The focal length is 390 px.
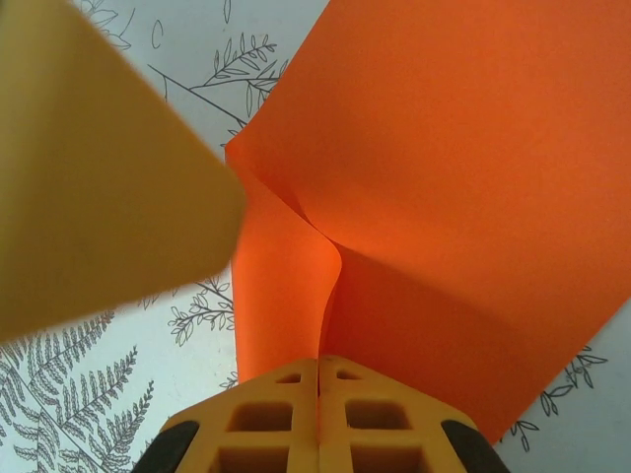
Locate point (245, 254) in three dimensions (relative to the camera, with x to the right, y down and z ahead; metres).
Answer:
(-0.020, 0.005, 0.109)

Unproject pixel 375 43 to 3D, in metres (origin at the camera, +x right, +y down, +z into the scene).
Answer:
(0.015, -0.050, 0.101)

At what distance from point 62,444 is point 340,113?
0.477ft

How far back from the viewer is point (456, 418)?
0.211 feet

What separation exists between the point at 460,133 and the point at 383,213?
0.083 feet

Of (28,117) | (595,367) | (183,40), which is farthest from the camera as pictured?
(183,40)

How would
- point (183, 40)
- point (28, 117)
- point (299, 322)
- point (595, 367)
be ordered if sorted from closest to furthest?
point (28, 117) < point (595, 367) < point (299, 322) < point (183, 40)

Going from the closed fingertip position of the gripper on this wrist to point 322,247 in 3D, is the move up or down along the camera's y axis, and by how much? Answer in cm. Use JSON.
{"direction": "up", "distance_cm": 3.1}

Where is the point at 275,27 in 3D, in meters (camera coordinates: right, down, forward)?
(-0.012, -0.063, 0.116)

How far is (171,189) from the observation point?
0.050 m

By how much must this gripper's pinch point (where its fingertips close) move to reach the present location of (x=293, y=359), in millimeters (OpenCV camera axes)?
(-7, -2, 6)

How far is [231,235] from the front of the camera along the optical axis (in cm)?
6.5

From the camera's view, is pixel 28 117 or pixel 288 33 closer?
pixel 28 117

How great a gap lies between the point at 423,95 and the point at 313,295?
0.056 m

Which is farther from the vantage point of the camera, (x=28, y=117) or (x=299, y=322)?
(x=299, y=322)

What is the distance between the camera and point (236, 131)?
0.385 feet

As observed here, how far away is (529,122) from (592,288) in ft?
0.119

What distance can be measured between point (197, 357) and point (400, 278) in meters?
0.065

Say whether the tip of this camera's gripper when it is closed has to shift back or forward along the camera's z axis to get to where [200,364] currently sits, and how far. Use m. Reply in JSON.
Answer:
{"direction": "forward", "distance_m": 0.020}

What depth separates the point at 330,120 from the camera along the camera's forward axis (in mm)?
103

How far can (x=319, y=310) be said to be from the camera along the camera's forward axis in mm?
98

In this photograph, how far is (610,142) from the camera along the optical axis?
0.076 metres

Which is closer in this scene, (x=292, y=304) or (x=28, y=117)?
(x=28, y=117)

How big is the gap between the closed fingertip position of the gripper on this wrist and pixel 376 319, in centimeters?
2.0

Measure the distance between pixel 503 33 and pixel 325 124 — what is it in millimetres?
46

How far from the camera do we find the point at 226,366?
0.110 metres

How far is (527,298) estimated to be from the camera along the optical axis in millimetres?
79
